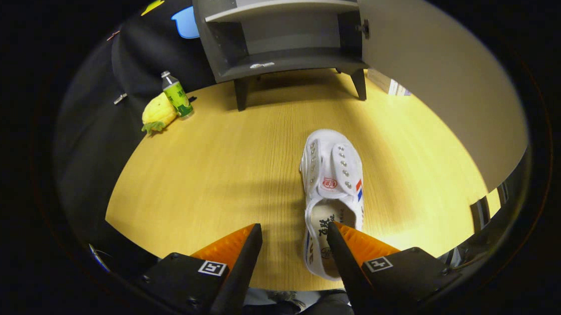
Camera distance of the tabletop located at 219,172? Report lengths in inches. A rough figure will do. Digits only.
10
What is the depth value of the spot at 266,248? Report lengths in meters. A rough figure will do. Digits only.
0.16
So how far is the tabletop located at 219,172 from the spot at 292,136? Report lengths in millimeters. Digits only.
134
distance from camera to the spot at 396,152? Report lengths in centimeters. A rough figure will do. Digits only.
21
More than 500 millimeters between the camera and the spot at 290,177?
No
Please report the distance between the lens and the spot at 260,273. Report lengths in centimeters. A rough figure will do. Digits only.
14
